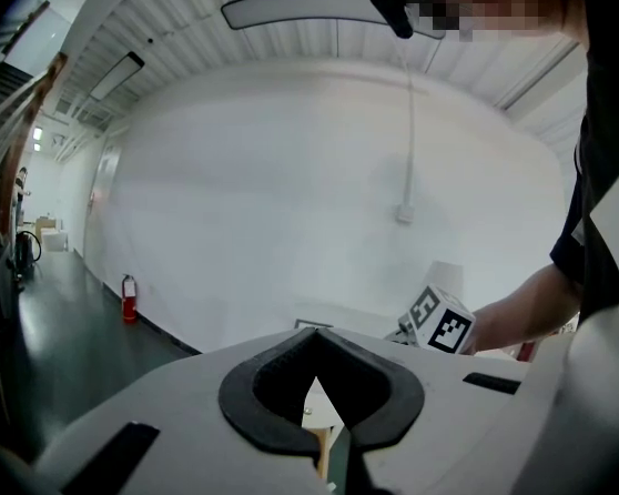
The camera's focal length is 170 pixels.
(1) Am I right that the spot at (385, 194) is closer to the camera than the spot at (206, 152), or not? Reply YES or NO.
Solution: YES
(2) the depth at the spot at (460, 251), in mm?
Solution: 797 mm
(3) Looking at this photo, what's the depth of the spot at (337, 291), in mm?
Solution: 900 mm
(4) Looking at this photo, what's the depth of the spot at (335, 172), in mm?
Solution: 902 mm
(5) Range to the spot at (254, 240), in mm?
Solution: 968 mm
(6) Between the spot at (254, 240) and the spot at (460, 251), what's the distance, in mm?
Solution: 1237 mm
